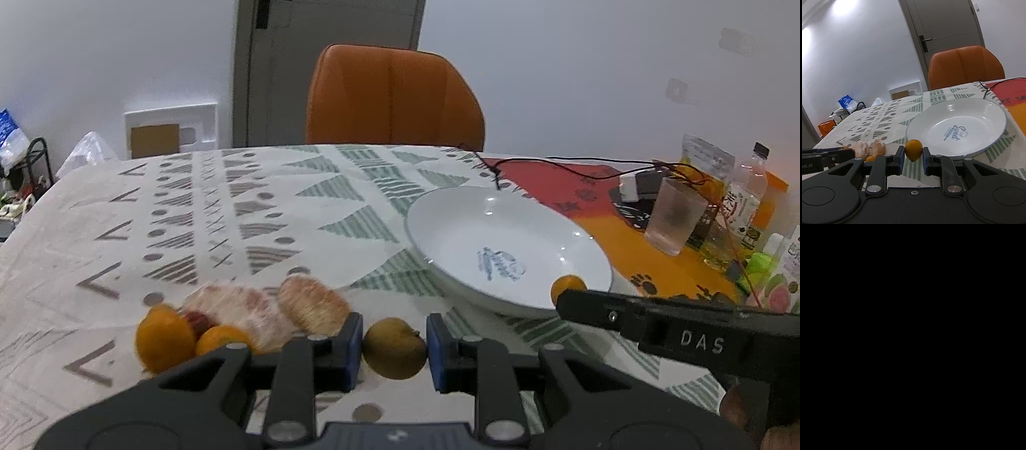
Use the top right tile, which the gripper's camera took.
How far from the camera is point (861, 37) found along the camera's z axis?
1643 millimetres

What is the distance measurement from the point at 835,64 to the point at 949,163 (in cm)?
234.1

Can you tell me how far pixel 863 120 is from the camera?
554mm

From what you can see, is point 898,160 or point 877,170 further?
point 898,160

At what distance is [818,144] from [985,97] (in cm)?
65.8

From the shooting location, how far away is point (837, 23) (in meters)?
1.549

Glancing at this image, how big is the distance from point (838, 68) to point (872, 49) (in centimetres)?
67.1

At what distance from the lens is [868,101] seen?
2.075 metres

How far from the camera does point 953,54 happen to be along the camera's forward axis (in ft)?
2.625

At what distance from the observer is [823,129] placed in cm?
229.6

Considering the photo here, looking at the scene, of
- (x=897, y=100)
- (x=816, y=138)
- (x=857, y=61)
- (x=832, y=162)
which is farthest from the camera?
(x=816, y=138)

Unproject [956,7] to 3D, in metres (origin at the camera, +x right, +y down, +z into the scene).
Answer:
(0.535, -1.350, 1.313)

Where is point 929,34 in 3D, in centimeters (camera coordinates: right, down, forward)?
(19.9, -98.6, 154.2)

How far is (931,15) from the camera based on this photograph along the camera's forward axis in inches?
55.90

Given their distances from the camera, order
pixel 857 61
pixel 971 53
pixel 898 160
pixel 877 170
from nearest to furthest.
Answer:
pixel 877 170
pixel 898 160
pixel 971 53
pixel 857 61

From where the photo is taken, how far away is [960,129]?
0.288m

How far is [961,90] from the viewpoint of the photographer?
0.503 meters

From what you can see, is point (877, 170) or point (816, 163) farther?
point (816, 163)

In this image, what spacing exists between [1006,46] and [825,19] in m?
2.563

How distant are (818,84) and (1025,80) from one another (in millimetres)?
2786

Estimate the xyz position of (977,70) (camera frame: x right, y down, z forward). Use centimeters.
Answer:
(39.8, -26.8, 77.2)

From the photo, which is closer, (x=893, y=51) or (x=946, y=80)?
(x=946, y=80)

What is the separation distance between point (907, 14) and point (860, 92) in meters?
1.335
